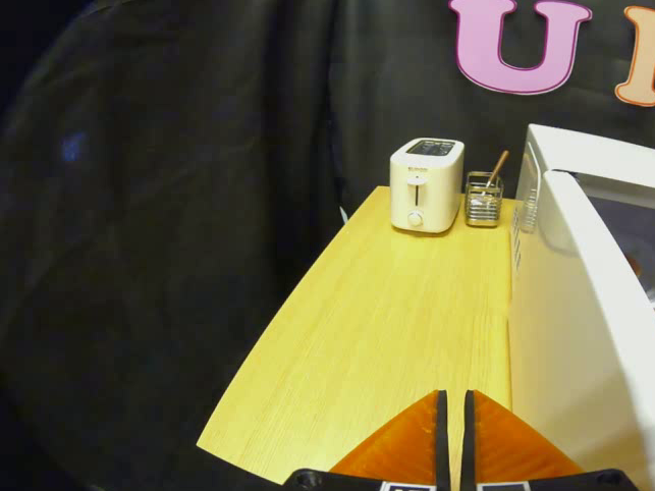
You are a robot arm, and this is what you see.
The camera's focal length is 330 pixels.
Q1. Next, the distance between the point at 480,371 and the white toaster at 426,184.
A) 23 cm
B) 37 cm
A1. B

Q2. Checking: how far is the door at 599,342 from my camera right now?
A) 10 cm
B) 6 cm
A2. A

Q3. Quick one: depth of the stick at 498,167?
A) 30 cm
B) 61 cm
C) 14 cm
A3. B

